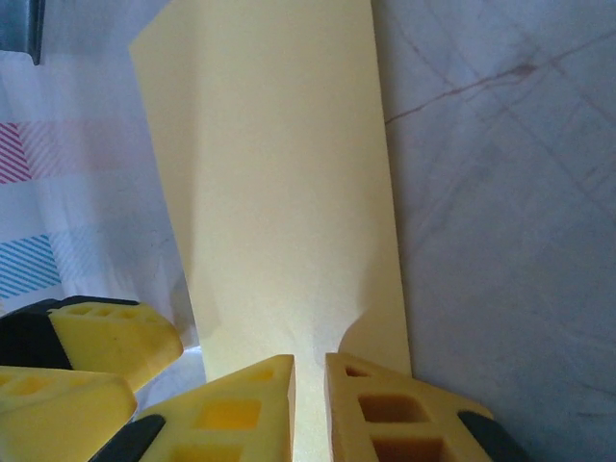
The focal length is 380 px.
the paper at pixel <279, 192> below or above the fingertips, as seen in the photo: Above
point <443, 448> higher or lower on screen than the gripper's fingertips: Lower
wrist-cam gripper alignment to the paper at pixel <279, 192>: Left 1cm; up 4cm
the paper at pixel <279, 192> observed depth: 9cm
